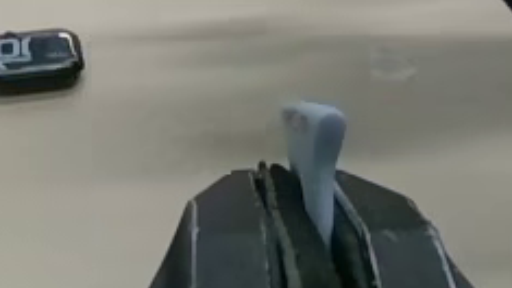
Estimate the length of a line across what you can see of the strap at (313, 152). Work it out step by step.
Actual size: about 1.1 cm
Edge pixels: (313, 103), (313, 225)
Apparent size = 225 - 103 = 122 px
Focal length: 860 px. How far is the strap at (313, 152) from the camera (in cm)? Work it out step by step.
Distance from the camera = focal length * actual size / apparent size = 860 * 1.1 / 122 = 7.8 cm
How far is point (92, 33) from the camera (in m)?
0.371
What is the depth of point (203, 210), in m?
0.078
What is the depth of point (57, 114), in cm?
32.3
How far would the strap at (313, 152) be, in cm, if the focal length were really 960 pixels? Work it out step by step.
Distance from the camera = focal length * actual size / apparent size = 960 * 1.1 / 122 = 8.7 cm
